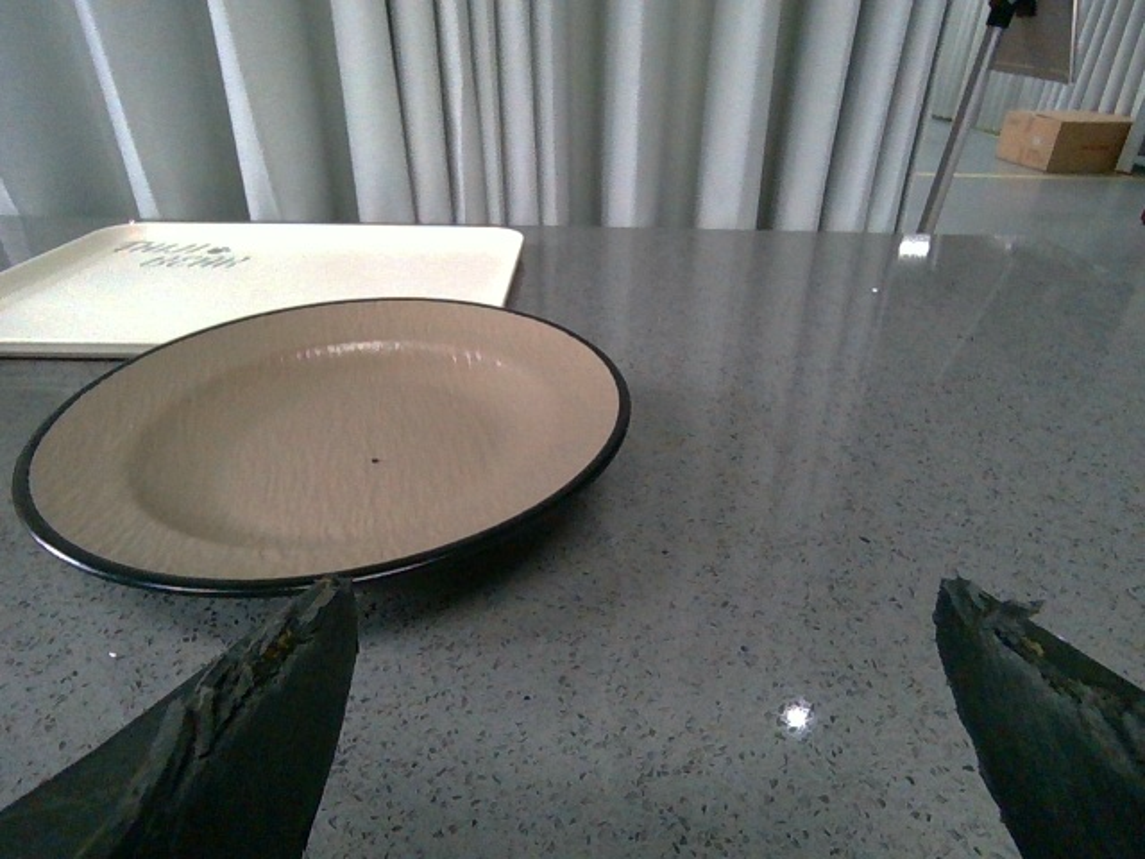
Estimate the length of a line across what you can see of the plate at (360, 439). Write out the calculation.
Real size ≈ 21.2 cm
Opposite edges: (12, 491), (628, 398)
Apparent size = √((628 - 12)² + (491 - 398)²) = 623 px
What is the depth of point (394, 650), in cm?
23.0
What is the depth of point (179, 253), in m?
0.606
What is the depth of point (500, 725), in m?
0.207
